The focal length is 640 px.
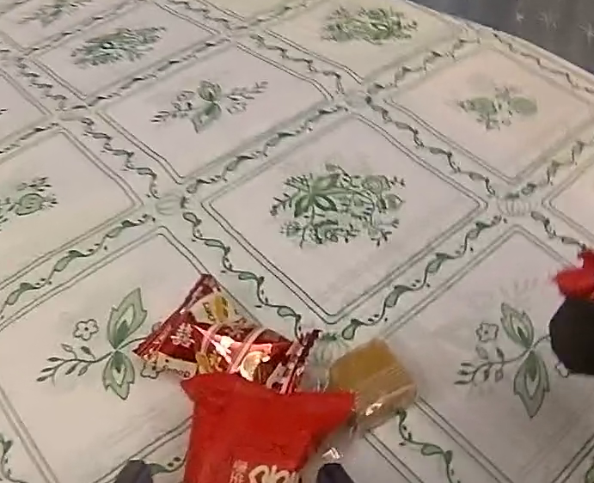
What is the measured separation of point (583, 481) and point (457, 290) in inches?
3.05

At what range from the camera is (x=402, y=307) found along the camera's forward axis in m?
0.210

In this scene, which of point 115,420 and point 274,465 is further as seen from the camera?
point 115,420

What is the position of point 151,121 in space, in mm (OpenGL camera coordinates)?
(-65, 55, -282)

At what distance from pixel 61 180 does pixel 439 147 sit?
160 millimetres

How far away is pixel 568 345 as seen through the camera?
0.493 ft

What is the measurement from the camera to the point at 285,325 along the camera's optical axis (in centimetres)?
20.7

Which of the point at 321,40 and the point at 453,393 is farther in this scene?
the point at 321,40

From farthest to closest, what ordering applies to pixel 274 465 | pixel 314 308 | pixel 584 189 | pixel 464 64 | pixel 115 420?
pixel 464 64
pixel 584 189
pixel 314 308
pixel 115 420
pixel 274 465

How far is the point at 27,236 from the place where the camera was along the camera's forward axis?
23.5 cm

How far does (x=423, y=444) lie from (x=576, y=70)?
0.758 ft

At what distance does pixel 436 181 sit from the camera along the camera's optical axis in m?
0.252

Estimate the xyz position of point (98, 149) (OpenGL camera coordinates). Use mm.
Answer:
(-86, 42, -271)

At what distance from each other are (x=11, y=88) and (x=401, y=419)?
0.265m

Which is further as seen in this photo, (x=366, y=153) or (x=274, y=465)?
(x=366, y=153)

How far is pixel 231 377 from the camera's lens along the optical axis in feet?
0.579

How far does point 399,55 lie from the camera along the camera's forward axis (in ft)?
1.029

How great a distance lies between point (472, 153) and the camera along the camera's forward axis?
10.37 inches

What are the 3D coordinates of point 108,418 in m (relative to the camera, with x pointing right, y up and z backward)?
(-0.057, -0.053, -0.183)

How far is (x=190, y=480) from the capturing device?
0.148 metres

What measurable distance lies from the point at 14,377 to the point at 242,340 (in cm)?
7.9

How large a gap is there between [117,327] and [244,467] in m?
0.080

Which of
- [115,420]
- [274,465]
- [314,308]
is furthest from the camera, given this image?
[314,308]
